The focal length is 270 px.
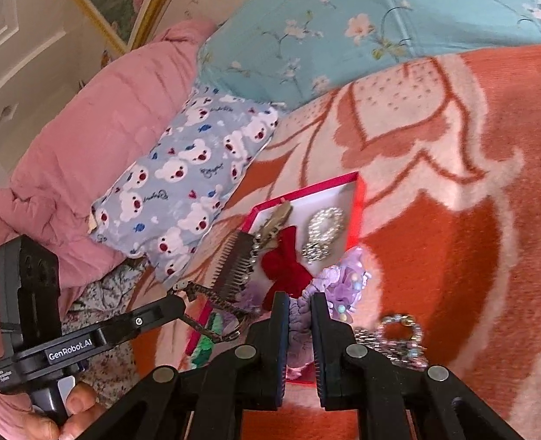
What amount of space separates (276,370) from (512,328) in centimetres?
18.5

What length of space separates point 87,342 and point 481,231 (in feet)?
1.131

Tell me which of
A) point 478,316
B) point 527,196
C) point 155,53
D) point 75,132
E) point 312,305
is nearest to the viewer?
point 312,305

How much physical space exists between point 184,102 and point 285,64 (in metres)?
0.337

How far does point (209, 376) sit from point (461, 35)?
22.12 inches

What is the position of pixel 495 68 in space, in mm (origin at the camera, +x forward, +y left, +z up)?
(259, -343, 247)

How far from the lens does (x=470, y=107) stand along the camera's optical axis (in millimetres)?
303

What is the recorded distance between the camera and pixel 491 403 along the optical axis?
97 mm

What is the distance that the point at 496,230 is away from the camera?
197 mm

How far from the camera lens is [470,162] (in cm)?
27.4

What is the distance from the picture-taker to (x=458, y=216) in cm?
24.8

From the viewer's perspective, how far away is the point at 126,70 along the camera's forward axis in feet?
2.079

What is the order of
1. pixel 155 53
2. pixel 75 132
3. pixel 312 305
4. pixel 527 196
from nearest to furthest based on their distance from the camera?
pixel 312 305 < pixel 527 196 < pixel 75 132 < pixel 155 53

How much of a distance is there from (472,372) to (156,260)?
61.4cm

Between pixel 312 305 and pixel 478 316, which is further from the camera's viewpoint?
pixel 478 316

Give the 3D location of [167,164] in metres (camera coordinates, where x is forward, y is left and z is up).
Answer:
(0.588, 0.242, 0.129)

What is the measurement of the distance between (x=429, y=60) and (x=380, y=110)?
0.140 m

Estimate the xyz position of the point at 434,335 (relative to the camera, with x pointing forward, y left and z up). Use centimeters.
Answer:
(18.3, -13.8, -9.9)

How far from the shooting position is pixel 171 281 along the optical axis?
56.5 centimetres

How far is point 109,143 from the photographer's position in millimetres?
594

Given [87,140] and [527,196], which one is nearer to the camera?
[527,196]

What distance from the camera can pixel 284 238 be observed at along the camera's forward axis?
360 mm
